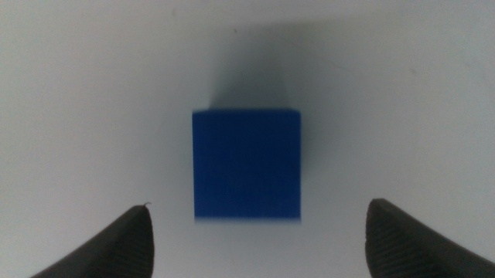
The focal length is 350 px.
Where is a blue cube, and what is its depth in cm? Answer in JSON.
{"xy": [245, 165], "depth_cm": 16.2}
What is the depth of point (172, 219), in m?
0.214
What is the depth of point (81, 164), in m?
0.212
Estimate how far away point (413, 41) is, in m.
0.197
